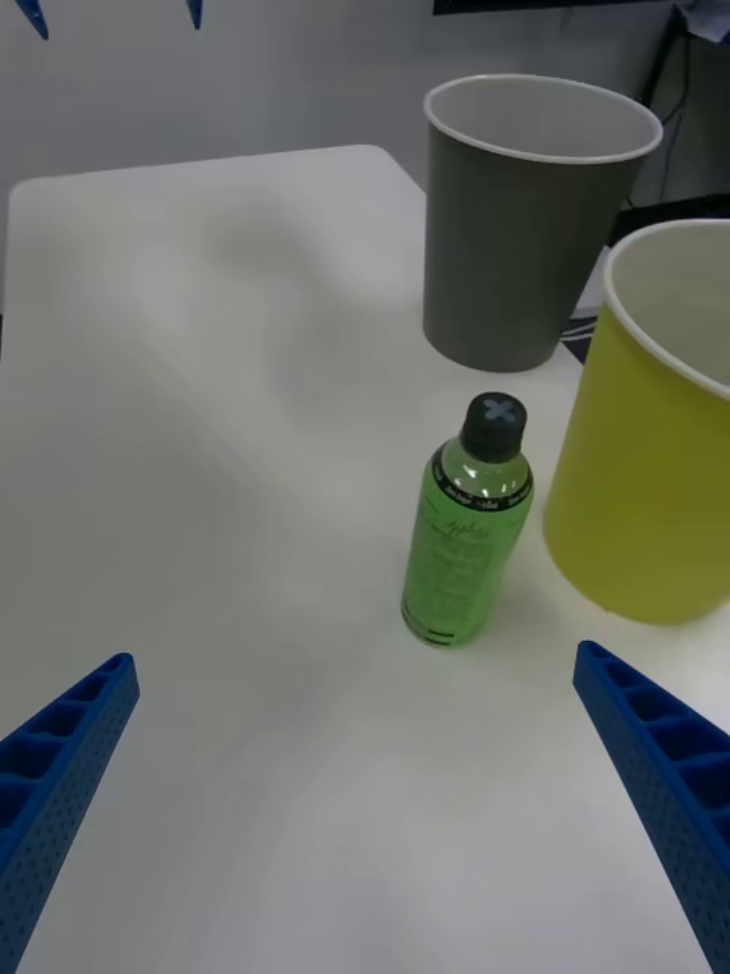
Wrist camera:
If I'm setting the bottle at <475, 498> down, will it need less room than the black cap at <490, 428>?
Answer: no
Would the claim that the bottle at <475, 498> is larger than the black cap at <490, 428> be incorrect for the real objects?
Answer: no
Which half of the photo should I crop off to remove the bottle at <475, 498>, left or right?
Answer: right
